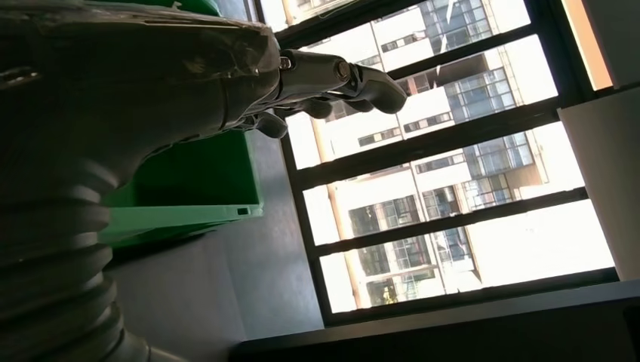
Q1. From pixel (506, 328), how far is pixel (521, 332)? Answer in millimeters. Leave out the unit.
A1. 15

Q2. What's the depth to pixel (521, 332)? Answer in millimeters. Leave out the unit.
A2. 330

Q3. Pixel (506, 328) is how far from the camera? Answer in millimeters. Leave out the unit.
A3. 334

